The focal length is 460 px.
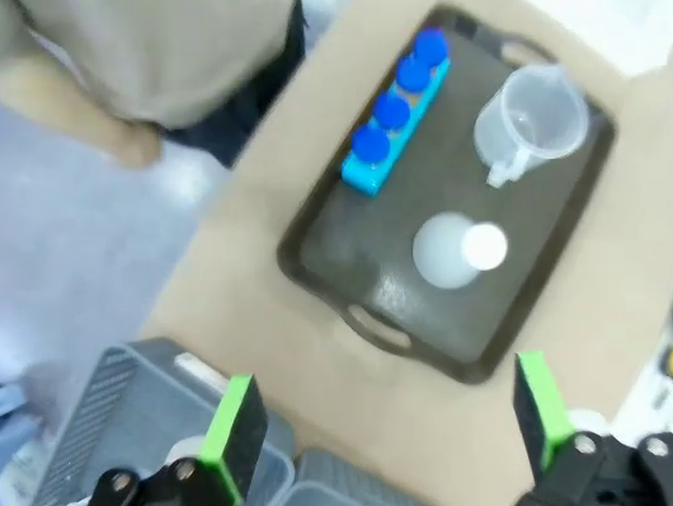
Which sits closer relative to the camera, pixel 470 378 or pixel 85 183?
pixel 470 378

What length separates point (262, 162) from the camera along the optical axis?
1.743 ft

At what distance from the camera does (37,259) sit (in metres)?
1.458

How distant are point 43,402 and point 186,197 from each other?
3.194ft

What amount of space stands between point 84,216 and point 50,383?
64.2 centimetres

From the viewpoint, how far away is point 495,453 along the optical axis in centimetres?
52.7

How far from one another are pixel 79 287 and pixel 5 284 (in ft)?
1.190

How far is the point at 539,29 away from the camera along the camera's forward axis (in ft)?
1.756

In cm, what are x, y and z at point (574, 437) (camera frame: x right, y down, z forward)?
(5.6, 4.4, 9.3)

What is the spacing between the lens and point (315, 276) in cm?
52.5

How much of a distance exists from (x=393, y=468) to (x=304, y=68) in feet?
1.654

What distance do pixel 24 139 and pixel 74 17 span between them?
151.4cm

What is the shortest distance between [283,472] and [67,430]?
236mm

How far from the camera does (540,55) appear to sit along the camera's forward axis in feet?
1.650

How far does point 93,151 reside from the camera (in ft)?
4.805

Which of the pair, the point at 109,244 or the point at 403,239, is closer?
the point at 403,239

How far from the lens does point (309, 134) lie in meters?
0.532

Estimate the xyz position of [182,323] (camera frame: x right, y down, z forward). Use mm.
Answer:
(-185, 85, 529)

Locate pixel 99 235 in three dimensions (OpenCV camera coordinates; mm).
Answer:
(-826, -58, 1465)

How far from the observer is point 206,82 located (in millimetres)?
525

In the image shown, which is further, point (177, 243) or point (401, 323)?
point (177, 243)
